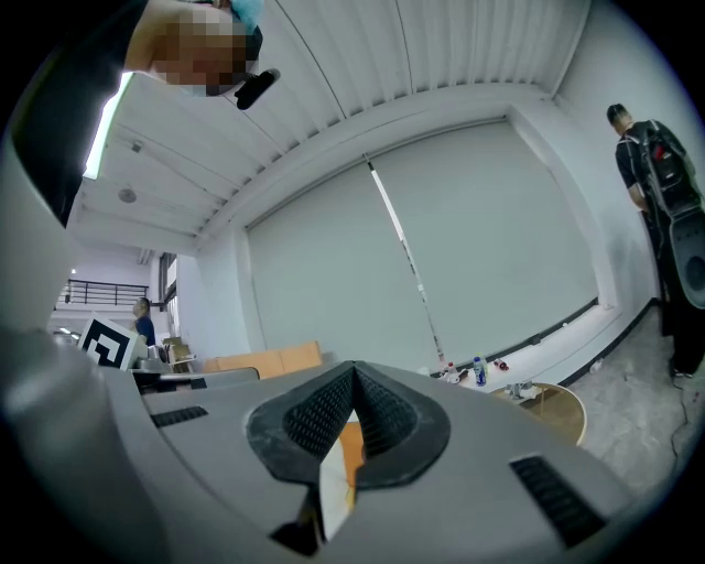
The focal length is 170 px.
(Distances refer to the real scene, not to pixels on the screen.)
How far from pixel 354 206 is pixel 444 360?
1.503 metres

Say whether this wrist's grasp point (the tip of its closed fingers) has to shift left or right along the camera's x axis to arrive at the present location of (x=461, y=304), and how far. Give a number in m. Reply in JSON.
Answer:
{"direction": "right", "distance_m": 0.803}

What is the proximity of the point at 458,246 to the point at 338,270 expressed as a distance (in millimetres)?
999

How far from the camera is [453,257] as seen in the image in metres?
1.139

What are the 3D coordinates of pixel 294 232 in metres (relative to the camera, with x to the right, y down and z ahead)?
(-0.616, -0.500, 1.644)

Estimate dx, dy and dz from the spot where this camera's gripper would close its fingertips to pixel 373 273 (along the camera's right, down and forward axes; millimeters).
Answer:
(173, -110, 1230)

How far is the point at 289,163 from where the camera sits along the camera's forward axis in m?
1.413

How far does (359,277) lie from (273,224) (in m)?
1.230

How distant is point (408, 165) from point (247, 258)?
2051 mm

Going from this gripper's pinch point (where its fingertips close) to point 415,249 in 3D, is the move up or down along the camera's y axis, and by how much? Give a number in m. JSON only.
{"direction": "up", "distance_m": 0.297}

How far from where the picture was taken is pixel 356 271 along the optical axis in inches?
54.71

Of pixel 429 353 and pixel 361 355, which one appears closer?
pixel 429 353

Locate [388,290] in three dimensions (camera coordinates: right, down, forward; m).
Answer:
(0.275, 0.076, 1.291)

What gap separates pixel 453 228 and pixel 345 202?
3.194 feet

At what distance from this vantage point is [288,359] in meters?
1.330

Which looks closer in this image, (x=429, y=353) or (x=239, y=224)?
(x=429, y=353)

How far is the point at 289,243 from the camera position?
1.660 metres

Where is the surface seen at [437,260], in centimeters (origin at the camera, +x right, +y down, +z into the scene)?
(64.1, -15.4, 117.6)

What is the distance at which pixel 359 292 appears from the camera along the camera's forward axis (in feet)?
4.484

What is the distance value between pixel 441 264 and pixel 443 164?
920 millimetres

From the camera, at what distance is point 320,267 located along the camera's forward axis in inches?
59.43

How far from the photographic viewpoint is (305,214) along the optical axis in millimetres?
1618

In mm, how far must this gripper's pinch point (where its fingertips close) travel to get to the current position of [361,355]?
1346

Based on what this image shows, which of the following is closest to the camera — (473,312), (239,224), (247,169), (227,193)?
(473,312)

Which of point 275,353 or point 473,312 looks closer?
point 473,312

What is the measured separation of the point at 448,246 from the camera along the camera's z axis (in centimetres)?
115.4

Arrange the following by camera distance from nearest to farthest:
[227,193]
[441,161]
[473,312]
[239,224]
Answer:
1. [473,312]
2. [441,161]
3. [227,193]
4. [239,224]
